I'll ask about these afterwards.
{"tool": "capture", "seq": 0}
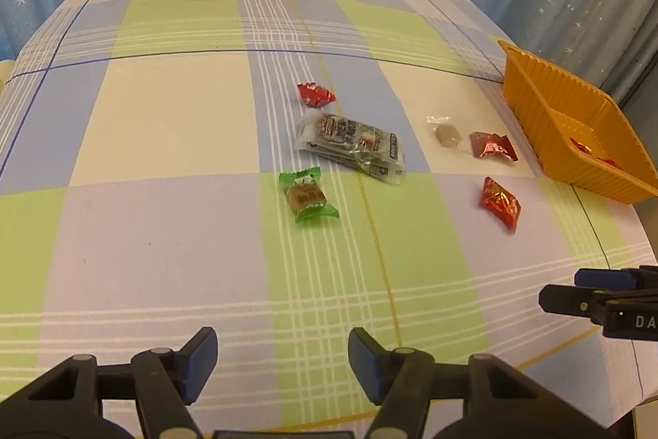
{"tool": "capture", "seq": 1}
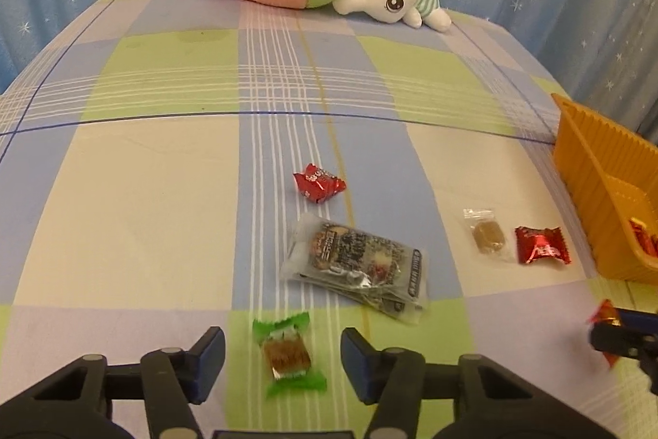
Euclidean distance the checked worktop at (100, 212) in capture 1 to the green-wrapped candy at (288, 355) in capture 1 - 15.9 cm
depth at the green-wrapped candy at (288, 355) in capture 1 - 17.3 cm
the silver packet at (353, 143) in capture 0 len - 8.5 cm
